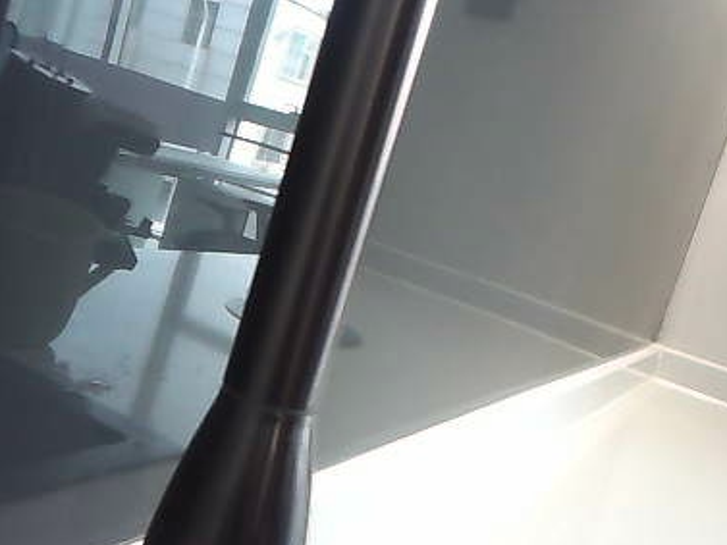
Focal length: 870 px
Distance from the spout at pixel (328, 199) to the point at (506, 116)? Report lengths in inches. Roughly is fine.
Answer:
14 inches
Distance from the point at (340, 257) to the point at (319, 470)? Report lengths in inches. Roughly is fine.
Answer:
10 inches
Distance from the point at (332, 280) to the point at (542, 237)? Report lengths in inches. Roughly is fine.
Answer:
19 inches
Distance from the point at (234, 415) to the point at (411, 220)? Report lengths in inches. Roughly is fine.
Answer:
11 inches
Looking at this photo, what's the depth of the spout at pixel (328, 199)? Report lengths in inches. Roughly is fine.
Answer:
8 inches
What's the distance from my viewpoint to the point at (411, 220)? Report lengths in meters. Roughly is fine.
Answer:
0.47 meters
